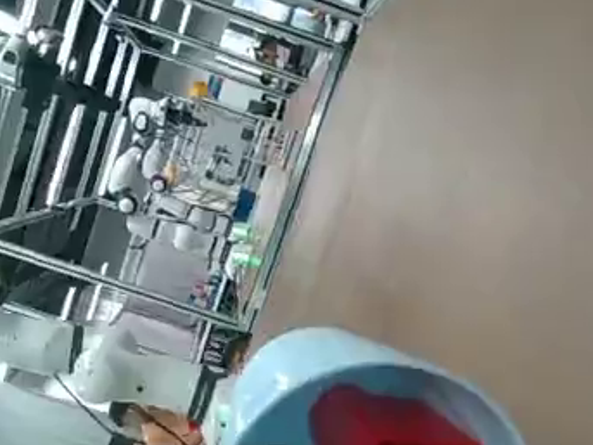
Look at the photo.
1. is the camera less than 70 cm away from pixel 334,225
no
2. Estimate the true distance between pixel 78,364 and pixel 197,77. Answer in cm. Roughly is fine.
approx 487 cm
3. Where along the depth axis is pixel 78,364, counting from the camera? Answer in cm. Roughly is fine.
Roughly 127 cm.
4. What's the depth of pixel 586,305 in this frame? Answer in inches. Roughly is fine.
15 in or so.
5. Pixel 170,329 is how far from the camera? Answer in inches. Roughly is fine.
Close to 227 in.
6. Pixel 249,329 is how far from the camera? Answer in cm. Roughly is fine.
About 248 cm.
